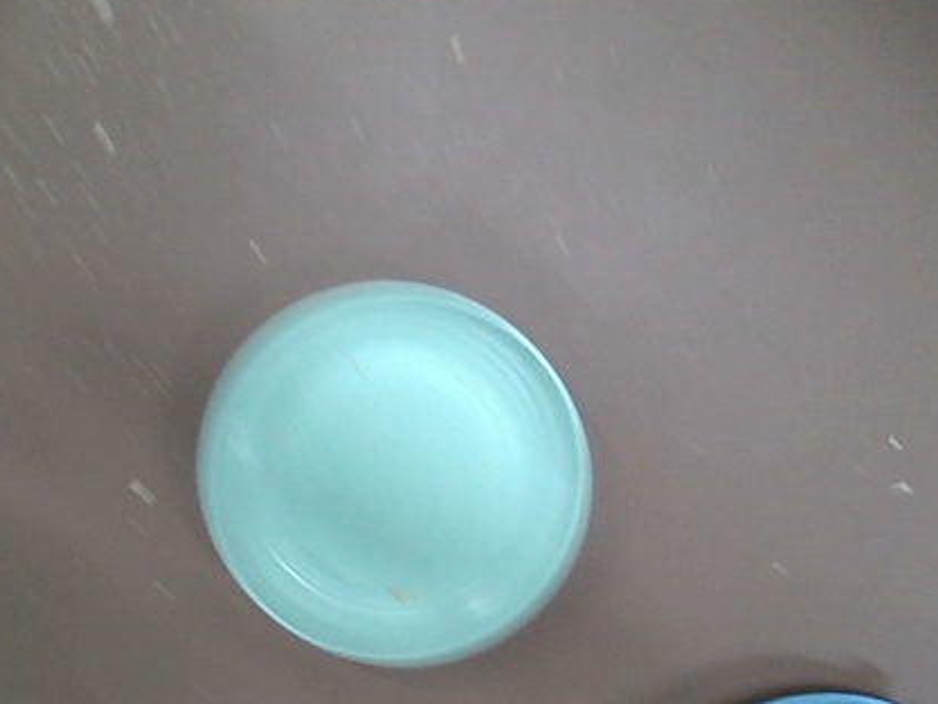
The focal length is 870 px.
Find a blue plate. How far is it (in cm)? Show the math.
Location: (397, 475)
Edge pixels: (255, 334), (535, 613)
Size in pixels = sqrt((535 - 255)^2 + (613 - 334)^2) = 395 px
Real size ≈ 21.2 cm
Distance = focal length * real size / size in pixels = 870 * 21.2 / 395 = 46.7 cm
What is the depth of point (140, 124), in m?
0.446
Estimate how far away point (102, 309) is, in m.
0.466
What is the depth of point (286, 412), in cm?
46.6
